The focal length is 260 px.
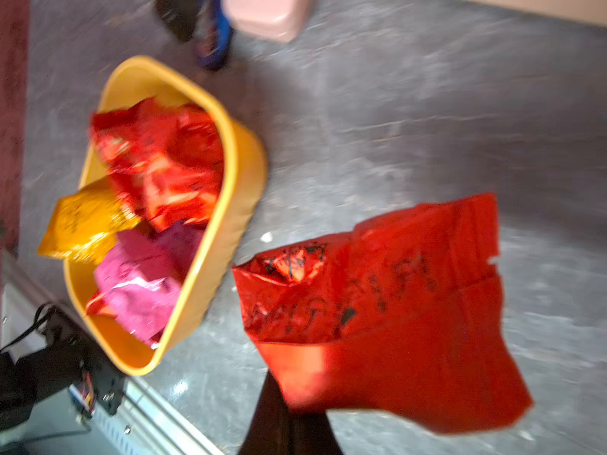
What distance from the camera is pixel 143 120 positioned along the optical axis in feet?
0.562

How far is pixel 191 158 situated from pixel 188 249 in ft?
0.242

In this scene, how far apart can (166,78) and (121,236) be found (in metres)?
0.117

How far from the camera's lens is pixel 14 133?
445 mm

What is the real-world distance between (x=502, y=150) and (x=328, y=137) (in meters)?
0.113

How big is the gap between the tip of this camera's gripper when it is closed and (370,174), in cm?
14.4

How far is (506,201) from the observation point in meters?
0.167

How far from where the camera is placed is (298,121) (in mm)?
216

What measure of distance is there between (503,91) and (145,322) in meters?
0.295

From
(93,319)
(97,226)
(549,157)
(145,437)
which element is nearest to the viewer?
(549,157)

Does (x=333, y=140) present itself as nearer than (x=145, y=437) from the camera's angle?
Yes

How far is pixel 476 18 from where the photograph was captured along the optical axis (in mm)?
165

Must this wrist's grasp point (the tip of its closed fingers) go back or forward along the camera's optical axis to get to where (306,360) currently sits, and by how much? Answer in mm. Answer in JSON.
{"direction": "back", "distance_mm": 36}

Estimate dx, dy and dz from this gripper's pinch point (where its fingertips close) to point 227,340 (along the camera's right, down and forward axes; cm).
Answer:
(-7.4, 6.0, 16.8)

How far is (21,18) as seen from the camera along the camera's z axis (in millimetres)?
410

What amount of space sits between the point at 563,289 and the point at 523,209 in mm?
48

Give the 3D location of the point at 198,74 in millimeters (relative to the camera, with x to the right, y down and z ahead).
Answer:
(-108, -146, 254)

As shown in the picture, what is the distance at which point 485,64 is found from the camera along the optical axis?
0.542 feet

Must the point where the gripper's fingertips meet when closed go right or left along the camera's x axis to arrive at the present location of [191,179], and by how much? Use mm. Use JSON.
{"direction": "left", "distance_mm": 73}

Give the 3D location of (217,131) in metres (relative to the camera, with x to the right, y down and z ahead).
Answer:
(-0.063, -0.065, 0.181)

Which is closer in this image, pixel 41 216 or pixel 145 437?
pixel 145 437

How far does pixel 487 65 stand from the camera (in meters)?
0.165

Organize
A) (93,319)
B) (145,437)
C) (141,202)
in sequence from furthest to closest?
(145,437), (93,319), (141,202)

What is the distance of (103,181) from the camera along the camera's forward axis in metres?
0.244

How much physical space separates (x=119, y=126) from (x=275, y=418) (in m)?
0.203

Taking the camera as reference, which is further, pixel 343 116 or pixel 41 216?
pixel 41 216

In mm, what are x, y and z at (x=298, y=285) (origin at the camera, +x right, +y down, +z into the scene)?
(-2, 16, 74)
